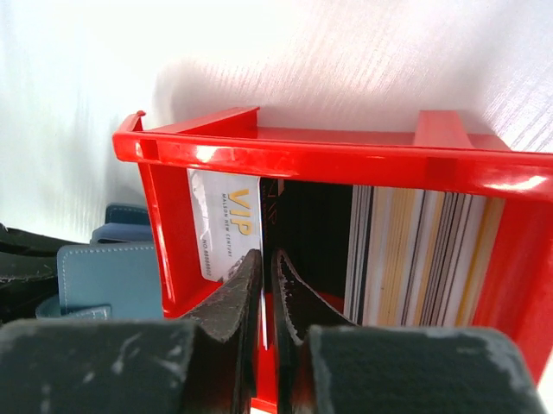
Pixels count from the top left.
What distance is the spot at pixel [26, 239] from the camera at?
0.200 metres.

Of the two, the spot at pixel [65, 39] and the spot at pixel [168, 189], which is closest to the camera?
The spot at pixel [168, 189].

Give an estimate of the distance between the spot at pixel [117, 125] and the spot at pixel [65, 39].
0.060 metres.

